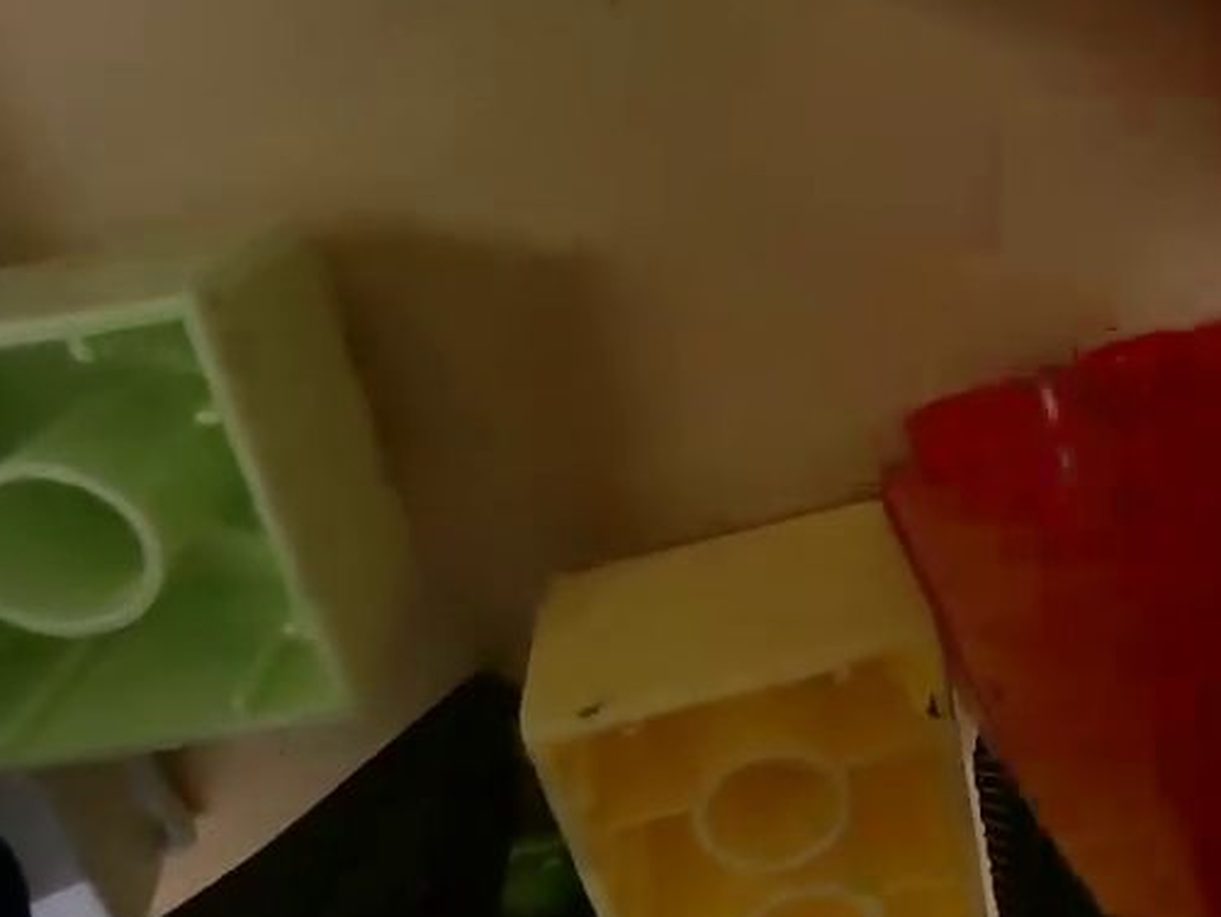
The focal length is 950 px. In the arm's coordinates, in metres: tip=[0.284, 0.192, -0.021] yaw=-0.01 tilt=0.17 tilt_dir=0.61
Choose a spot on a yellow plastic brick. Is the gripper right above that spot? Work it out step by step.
Yellow plastic brick: pixel (764, 762)
Where the gripper would land: (753, 723)
Error right in the image: about -0.001 m
Error up in the image: about 0.007 m (as if seen from straight overhead; perspective puts the point's pixel below the landing spot)
Image right, in the arm's axes = (cos(yaw), sin(yaw)) = (cos(-0.01), sin(-0.01)) = (1.000, -0.010)
Image up, in the arm's axes = (-sin(yaw), cos(yaw)) = (0.010, 1.000)
Move = error right * image right + error up * image up = -0.001 * (1.000, -0.010) + 0.007 * (0.010, 1.000) = (-0.001, 0.007) m
Goal = tip + move = (0.284, 0.192) + (-0.001, 0.007) = (0.283, 0.199) m
Length of the move = sqrt((-0.001)^2 + 0.007^2) = 0.007 m
Lined up (within 0.02 m)? 0.007 < 0.02, so yes
